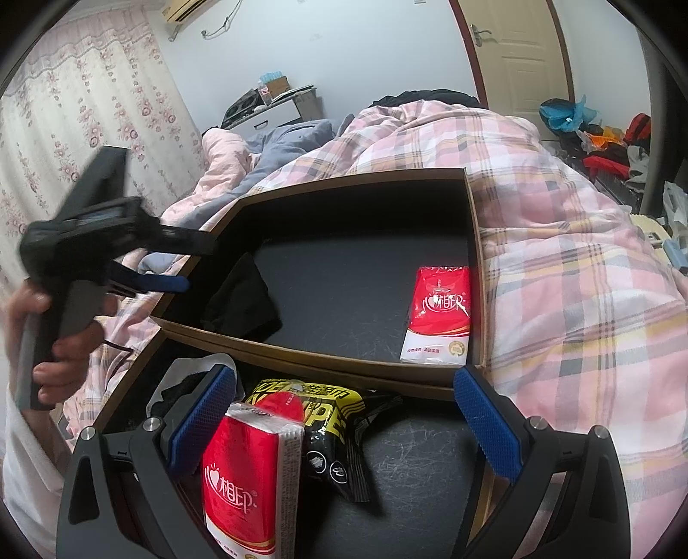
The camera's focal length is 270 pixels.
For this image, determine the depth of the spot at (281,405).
15.0 centimetres or so.
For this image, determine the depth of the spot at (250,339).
28.8 centimetres or so.
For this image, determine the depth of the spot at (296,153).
55.4 centimetres or so.
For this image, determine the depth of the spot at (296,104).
140.3 centimetres or so.
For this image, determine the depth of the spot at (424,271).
24.6 centimetres or so.
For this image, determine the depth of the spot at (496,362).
16.5 centimetres or so.
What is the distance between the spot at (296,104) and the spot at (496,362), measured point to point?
Somewhere around 184.1 centimetres.
